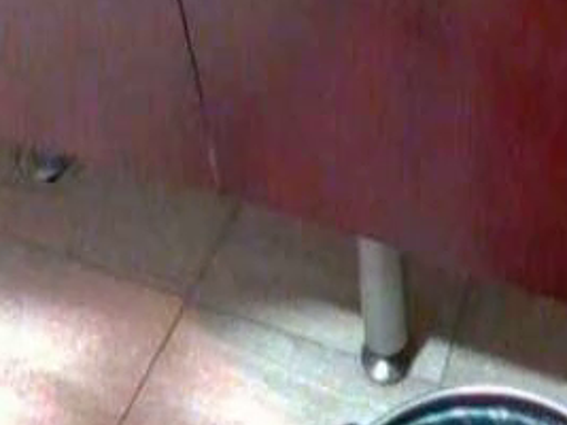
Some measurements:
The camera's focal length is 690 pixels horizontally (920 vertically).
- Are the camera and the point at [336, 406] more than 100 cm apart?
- No.
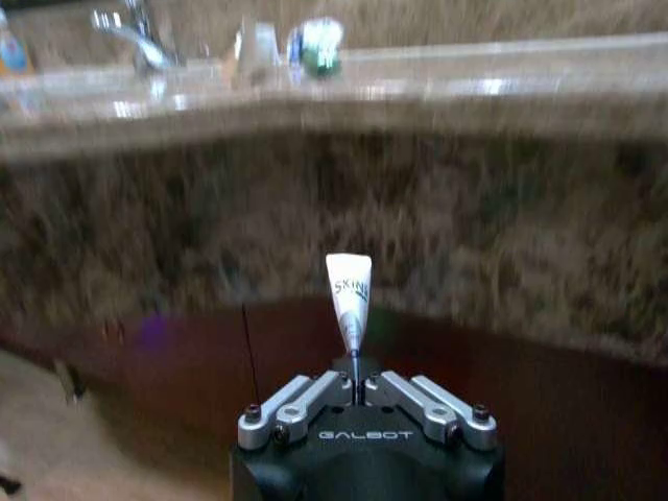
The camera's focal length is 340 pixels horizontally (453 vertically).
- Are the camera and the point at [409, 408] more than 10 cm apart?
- Yes.
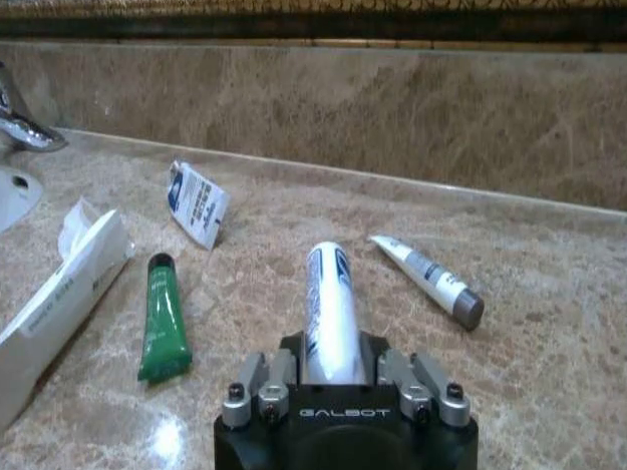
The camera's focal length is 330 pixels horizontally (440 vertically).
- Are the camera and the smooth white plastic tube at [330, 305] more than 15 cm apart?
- Yes.
